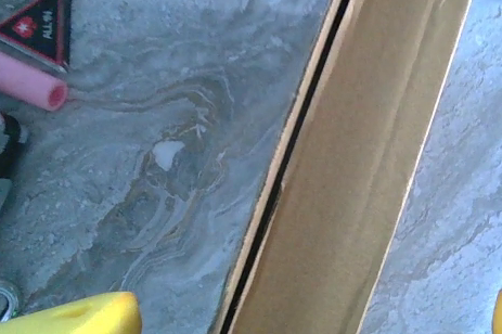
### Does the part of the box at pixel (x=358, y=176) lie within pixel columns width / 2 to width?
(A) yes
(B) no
A

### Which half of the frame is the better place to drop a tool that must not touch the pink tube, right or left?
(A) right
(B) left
A

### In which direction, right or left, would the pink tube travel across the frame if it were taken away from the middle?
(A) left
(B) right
A

